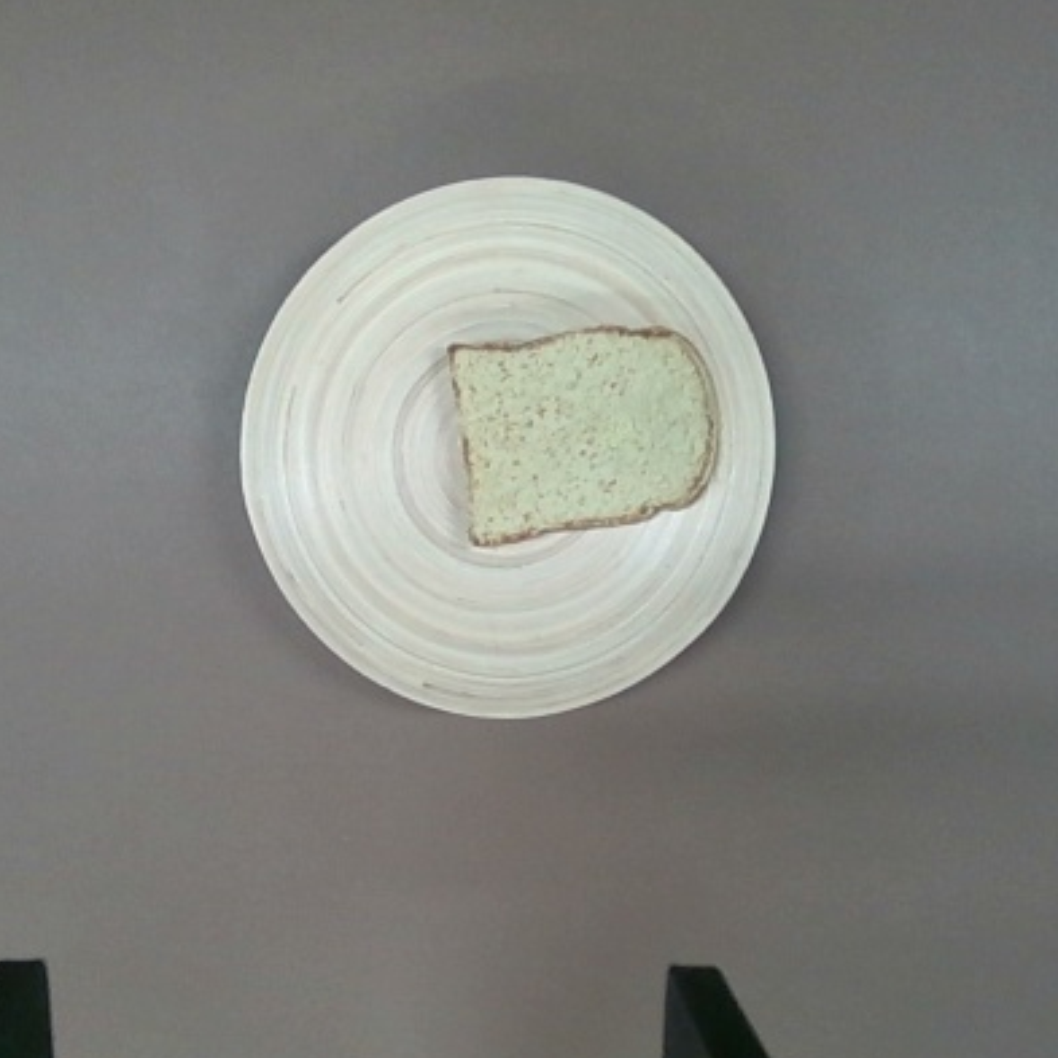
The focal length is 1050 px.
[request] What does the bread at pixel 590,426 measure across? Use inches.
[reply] roughly 5.6 in
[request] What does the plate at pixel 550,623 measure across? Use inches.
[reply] roughly 11.8 in
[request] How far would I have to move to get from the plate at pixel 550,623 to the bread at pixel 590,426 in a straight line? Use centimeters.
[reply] roughly 11.7 cm
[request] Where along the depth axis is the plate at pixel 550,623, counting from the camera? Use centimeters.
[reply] roughly 62.5 cm
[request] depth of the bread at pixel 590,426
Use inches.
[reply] roughly 23.3 in
